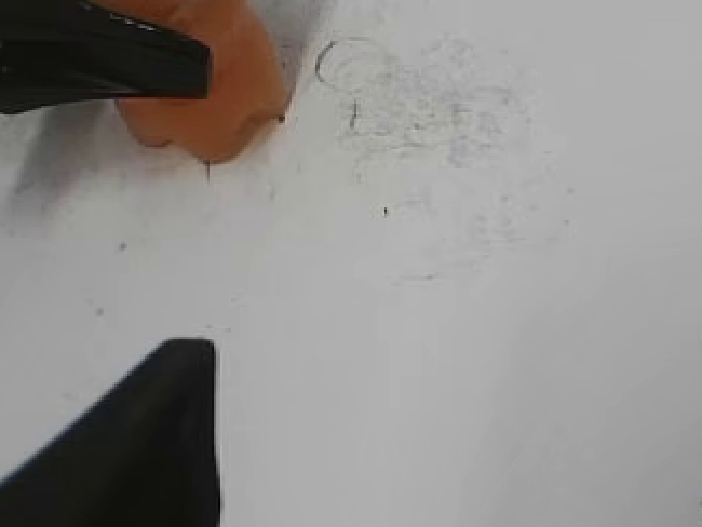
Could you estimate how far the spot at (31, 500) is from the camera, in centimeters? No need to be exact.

~9 cm.

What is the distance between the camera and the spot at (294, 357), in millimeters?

~363 mm.

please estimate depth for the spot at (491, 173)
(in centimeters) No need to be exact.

~39 cm.

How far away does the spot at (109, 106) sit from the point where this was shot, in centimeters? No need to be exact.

~43 cm.

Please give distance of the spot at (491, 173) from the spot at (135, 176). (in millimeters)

~135 mm.

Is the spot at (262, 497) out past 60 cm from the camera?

No.

